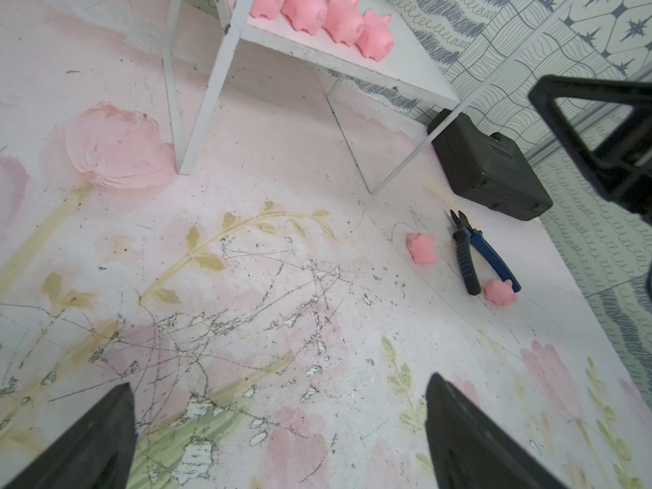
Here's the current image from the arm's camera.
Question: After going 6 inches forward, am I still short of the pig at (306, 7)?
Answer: Yep

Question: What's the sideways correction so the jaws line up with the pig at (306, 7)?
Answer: 0.7 inches to the right

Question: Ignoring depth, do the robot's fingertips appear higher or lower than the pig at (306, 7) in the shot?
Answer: Lower

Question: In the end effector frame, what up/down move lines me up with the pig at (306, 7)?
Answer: 4.4 inches up

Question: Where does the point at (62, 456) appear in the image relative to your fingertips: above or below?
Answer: Below

